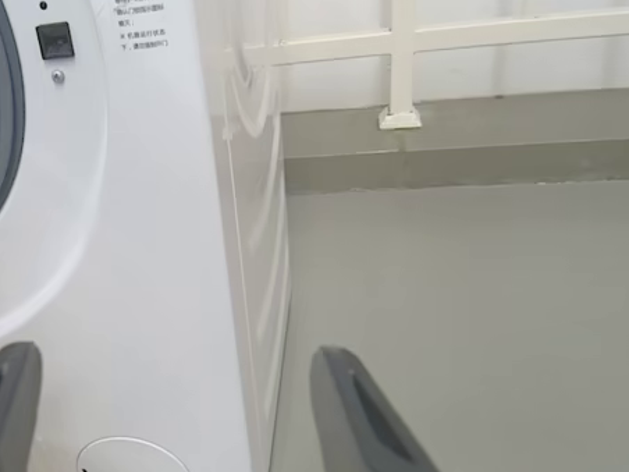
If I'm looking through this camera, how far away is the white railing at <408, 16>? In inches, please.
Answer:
42.1 inches.
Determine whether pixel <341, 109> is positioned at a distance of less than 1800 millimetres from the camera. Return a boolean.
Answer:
True
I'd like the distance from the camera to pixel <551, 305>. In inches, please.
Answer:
34.8 inches.
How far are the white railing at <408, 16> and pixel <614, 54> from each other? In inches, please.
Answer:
14.3 inches.
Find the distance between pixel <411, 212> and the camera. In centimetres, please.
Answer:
109.6 centimetres.
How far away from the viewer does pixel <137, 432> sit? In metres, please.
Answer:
0.527 metres.
